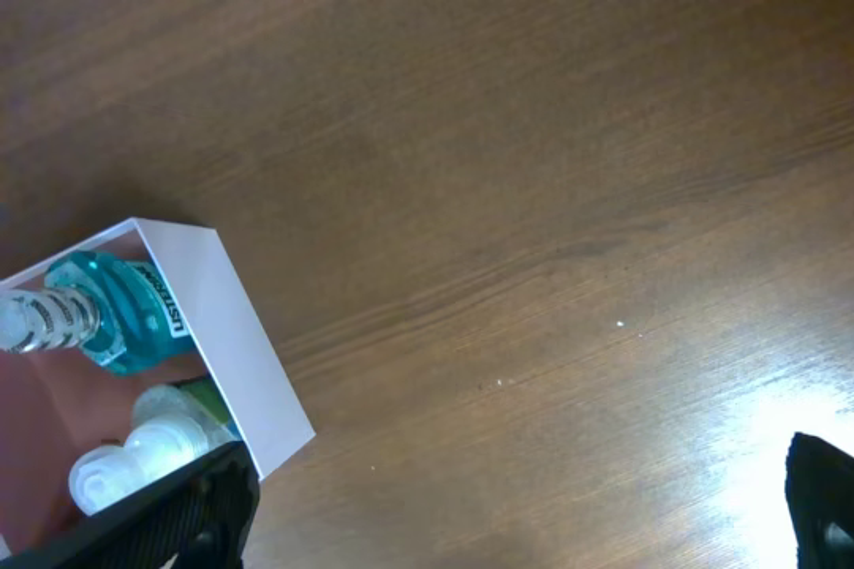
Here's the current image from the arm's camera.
With respect to the gripper tips, the lateral displacement of the bottle at (103, 310) is two hundred twenty-four millimetres left.
